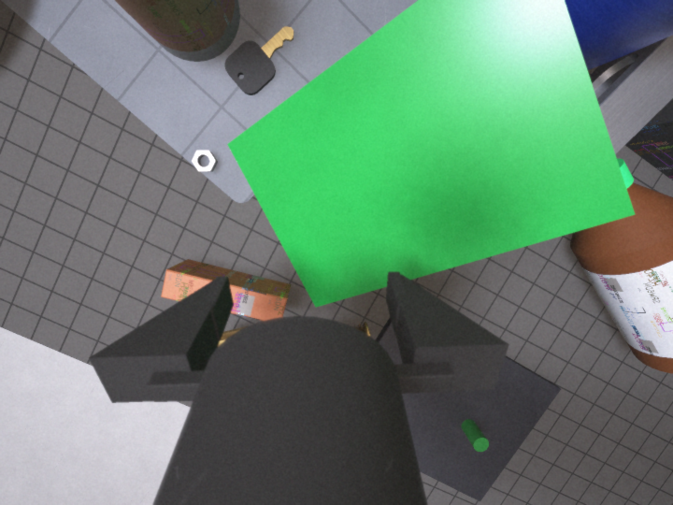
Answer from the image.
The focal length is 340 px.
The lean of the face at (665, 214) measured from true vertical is 55 deg.
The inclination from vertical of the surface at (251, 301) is 90 deg.
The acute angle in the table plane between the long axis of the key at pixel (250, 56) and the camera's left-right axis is 41 deg.
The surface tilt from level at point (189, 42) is 90 deg.
